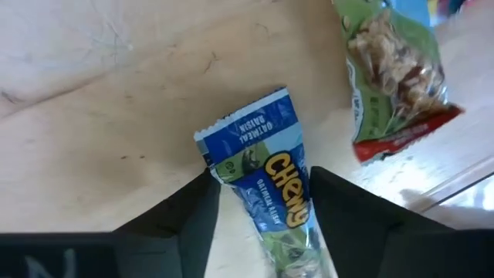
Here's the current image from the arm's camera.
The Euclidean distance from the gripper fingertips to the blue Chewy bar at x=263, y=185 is 1.0 inches.
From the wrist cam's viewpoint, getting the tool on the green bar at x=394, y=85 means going up.
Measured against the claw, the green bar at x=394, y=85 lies right.
